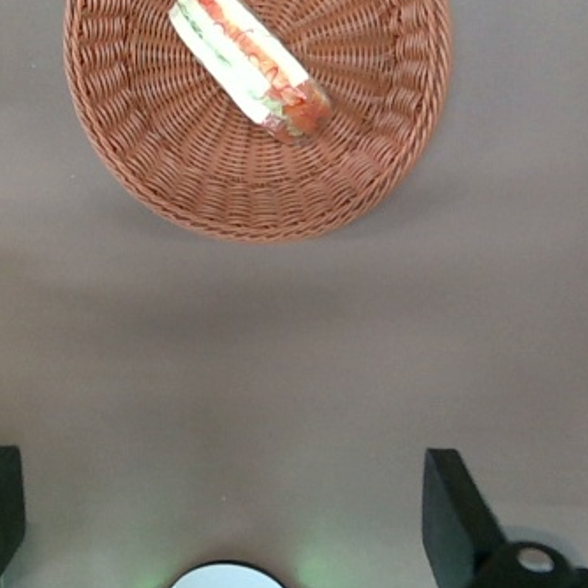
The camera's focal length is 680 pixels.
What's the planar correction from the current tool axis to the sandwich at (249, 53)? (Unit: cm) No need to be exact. left: 1 cm and up: 13 cm
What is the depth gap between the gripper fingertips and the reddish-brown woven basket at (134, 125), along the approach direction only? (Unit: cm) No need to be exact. 42 cm
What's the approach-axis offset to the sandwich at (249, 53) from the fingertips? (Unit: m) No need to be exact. 0.33 m
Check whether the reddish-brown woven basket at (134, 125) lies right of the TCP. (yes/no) no
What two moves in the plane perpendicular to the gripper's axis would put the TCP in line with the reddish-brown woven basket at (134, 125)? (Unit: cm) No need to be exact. left: 11 cm and up: 8 cm
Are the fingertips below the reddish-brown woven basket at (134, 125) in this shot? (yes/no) yes
